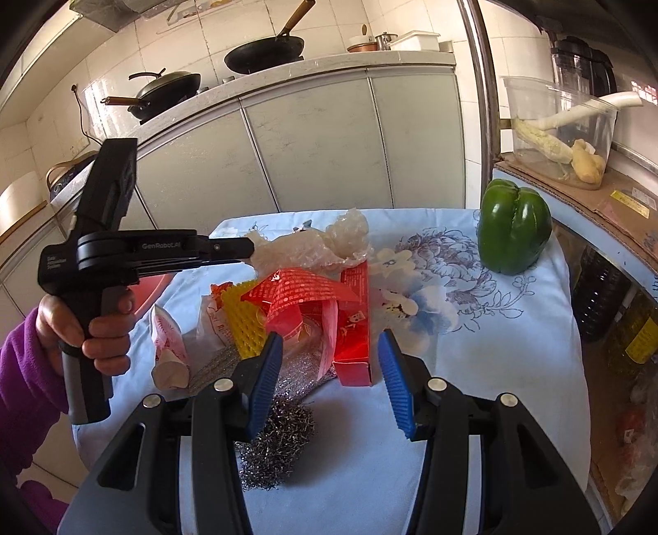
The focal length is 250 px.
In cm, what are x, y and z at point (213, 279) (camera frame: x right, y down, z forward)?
(-16.3, 1.1, 32.6)

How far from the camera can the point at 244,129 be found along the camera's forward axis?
602 millimetres

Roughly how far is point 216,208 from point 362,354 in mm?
707

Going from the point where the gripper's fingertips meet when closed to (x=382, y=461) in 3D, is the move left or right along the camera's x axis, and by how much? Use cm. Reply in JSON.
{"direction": "right", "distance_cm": 3.2}

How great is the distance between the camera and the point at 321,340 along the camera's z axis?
0.625 ft

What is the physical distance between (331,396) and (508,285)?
0.19 meters

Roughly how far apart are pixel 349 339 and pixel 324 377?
4.3cm

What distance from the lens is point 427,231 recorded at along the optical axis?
11.07 inches

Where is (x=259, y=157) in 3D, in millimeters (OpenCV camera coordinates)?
(-206, -332, 663)

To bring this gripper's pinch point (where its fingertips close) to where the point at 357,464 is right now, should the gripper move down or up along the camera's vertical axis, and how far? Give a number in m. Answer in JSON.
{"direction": "down", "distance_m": 0.086}

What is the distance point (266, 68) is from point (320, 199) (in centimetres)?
54.5

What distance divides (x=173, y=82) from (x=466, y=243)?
39.60 inches

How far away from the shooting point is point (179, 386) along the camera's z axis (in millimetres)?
189

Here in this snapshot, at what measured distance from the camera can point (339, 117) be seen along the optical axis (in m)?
0.66

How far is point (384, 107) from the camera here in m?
0.68

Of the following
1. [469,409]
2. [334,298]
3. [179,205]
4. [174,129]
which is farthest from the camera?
[179,205]

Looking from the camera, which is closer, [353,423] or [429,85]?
[353,423]

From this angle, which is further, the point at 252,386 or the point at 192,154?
the point at 192,154

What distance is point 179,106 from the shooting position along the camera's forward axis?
484 millimetres

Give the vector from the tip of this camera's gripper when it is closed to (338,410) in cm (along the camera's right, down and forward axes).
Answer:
(0.4, 6.2, 3.1)

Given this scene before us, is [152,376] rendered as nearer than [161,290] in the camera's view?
Yes

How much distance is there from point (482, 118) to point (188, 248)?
0.46 metres

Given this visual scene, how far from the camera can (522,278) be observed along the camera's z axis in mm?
197

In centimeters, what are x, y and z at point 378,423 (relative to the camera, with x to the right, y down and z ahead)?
(3.2, 10.2, 14.6)

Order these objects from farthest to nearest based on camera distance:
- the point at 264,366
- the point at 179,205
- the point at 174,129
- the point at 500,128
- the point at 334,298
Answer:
the point at 179,205
the point at 174,129
the point at 500,128
the point at 334,298
the point at 264,366

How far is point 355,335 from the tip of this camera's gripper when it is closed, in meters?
0.04

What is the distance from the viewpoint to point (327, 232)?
7.99 inches
